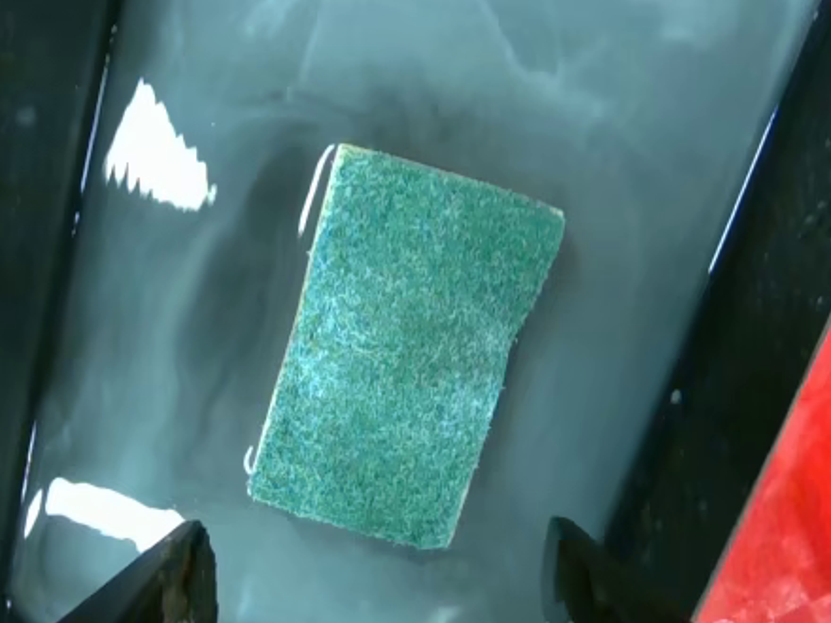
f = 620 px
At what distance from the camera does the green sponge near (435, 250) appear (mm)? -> Looks like 138 millimeters.
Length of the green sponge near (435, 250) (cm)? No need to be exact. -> It measures roughly 9 centimeters.
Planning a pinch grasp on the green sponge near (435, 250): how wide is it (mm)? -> Best guess: 51 millimeters.
